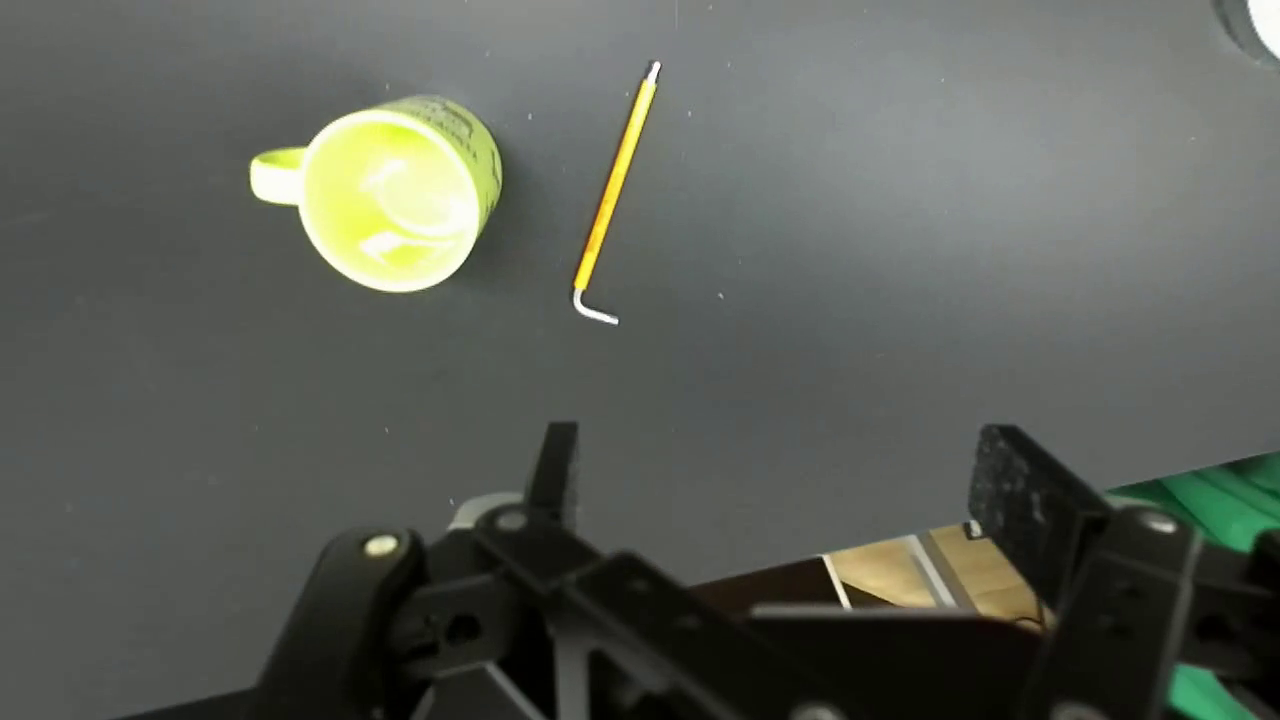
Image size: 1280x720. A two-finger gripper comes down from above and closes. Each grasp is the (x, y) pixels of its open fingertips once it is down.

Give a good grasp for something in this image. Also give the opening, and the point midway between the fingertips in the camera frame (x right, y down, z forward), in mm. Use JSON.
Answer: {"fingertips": [[350, 93], [505, 205]], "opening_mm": 90, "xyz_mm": [-108, -108, 373]}

